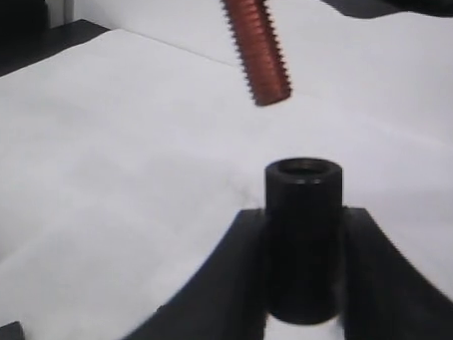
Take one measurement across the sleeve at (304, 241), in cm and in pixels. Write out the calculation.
Physical span ≈ 3.7 cm
Edges: (304, 158), (304, 324)
Apparent span = 324 - 158 = 166 px
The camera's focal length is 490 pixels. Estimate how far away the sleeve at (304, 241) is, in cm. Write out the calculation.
Distance from the camera = focal length · physical span / apparent span = 490 · 3.7 / 166 = 10.9 cm
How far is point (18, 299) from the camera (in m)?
0.35
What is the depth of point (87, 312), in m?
0.36
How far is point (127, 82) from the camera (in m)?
0.63
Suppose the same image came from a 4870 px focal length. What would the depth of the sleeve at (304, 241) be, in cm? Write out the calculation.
Distance from the camera = focal length · physical span / apparent span = 4870 · 3.7 / 166 = 108.5 cm
